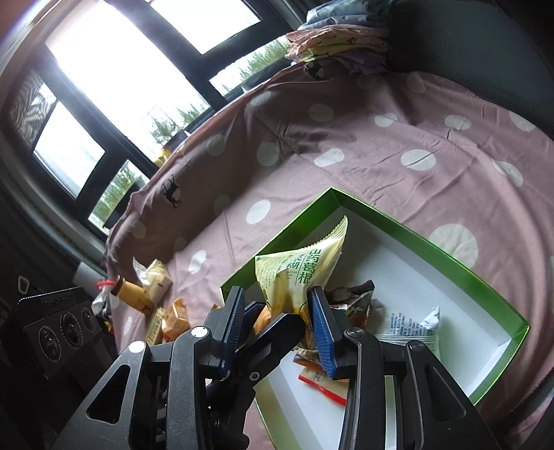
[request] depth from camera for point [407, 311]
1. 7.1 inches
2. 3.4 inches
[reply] 1.
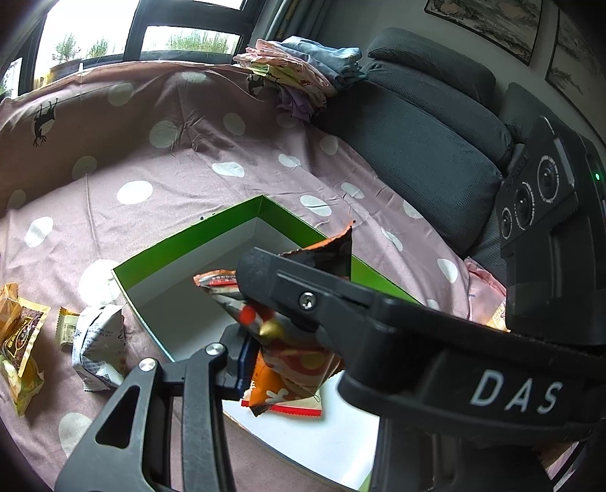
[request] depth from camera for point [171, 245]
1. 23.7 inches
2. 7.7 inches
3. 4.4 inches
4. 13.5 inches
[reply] 2.
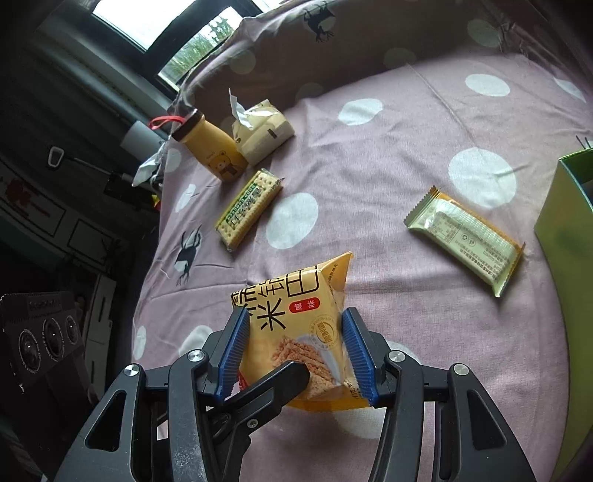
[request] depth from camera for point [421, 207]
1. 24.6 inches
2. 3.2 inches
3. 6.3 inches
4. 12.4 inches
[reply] 3.
